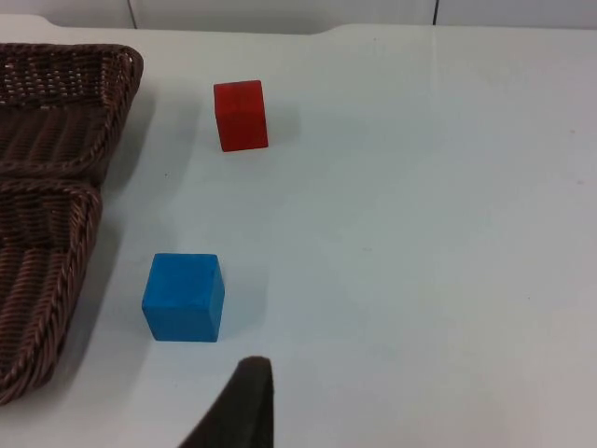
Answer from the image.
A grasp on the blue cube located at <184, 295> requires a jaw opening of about 6.0 cm.
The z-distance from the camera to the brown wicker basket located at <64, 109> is 61.5 cm.
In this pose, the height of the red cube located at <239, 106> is 4.9 cm.
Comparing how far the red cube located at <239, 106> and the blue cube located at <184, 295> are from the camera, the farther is the red cube.
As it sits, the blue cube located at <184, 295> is 4.8 cm tall.
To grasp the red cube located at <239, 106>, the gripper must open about 4.6 cm.
